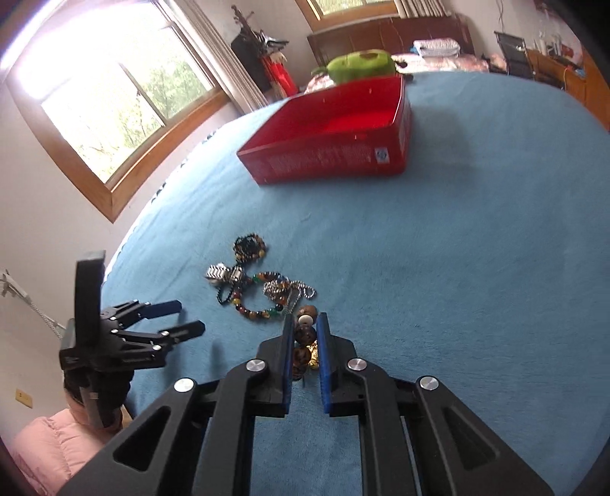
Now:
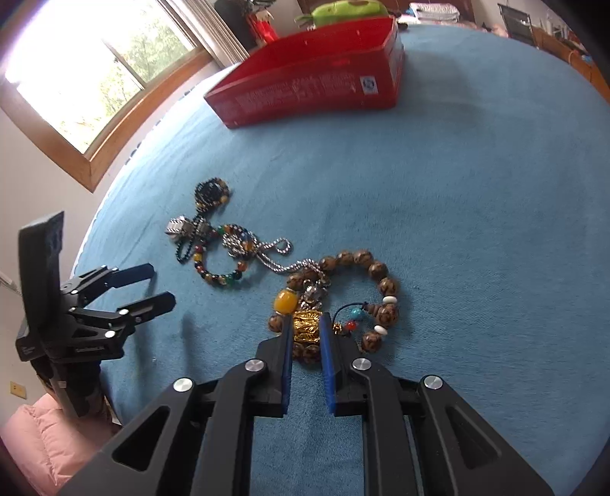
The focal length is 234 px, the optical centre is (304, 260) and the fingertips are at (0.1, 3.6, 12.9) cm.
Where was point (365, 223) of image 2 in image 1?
[379, 279]
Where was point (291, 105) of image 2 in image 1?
[315, 169]
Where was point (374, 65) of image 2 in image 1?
[386, 138]
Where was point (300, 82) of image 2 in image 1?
[325, 151]
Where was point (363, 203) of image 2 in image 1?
[378, 263]
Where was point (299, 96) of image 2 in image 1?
[323, 163]
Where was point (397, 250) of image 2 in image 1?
[403, 299]
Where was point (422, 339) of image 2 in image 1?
[421, 363]
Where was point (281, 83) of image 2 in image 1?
[308, 150]
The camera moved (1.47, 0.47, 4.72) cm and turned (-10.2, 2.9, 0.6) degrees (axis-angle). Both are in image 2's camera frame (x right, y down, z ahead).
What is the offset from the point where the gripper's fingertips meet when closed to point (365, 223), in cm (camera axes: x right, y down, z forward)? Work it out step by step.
In image 1: (379, 279)
Lens distortion: too large to triangulate
Depth by eye ≈ 15.0 cm
Right of the camera = (x - centre x) · depth / focal length = (365 - 304) · 15.0 / 234 = 3.9 cm
Down from the camera = (y - centre y) · depth / focal length = (223 - 260) · 15.0 / 234 = -2.4 cm
From the fingertips = (right, down, depth) - fingertips = (3.9, -2.4, 15.0) - (0.1, 3.6, 12.9) = (3.8, -6.0, 2.1) cm
Would closing now pinch that exact spot? no
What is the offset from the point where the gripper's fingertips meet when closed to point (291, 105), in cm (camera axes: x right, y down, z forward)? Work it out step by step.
In image 1: (315, 169)
Lens distortion: too large to triangulate
Depth by eye ≈ 22.7 cm
Right of the camera ≈ -1.6 cm
Down from the camera ≈ -17.8 cm
From the fingertips = (right, down, depth) - fingertips = (-1.6, -17.8, 22.7) - (0.1, 3.6, 12.9) = (-1.7, -21.4, 9.8) cm
Would closing now pinch that exact spot? no
